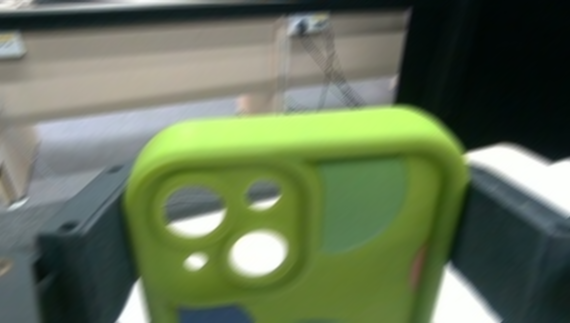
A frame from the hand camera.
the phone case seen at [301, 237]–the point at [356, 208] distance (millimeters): 14
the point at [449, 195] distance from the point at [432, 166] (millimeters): 8
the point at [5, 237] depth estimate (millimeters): 1329
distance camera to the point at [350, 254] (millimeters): 90
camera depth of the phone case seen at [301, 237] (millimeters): 86
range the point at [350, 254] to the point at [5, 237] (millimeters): 1666
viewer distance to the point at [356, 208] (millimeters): 86
